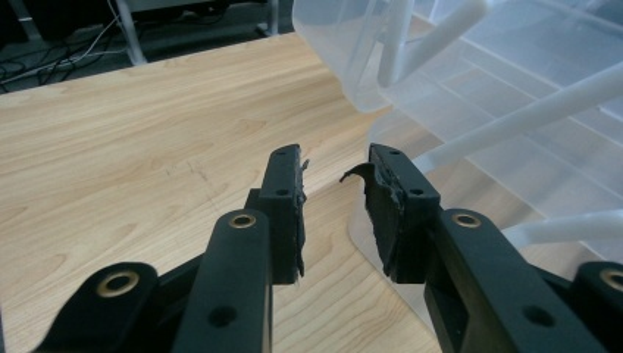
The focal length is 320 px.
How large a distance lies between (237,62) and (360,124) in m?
0.202

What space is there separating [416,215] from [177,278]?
0.057 metres

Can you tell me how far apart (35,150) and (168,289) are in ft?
1.112

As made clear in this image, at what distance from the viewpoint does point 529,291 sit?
54mm

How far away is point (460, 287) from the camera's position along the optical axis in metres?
0.062

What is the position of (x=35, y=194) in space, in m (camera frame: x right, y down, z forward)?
(-0.237, 0.016, 0.271)

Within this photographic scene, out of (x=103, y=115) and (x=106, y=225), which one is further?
(x=103, y=115)

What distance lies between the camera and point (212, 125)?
353 mm

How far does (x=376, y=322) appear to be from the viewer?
0.228m

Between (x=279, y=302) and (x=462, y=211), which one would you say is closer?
(x=462, y=211)

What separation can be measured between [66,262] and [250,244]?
9.56 inches

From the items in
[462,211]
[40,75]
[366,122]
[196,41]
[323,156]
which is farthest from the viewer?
[196,41]

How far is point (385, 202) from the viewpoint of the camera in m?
0.091

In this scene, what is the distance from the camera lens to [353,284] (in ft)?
0.806

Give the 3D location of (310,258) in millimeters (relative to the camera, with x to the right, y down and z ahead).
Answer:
(-1, 66, 258)

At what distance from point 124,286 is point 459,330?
0.068 meters

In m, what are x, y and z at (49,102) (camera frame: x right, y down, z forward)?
(-0.292, -0.083, 0.352)

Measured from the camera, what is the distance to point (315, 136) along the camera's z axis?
0.359 m

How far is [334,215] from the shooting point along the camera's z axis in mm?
288

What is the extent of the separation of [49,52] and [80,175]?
5.842 ft

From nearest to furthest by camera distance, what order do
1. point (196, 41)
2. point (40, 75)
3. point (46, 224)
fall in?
point (46, 224) < point (40, 75) < point (196, 41)

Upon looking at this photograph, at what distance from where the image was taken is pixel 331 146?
1.148ft

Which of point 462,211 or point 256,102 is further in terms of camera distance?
point 256,102
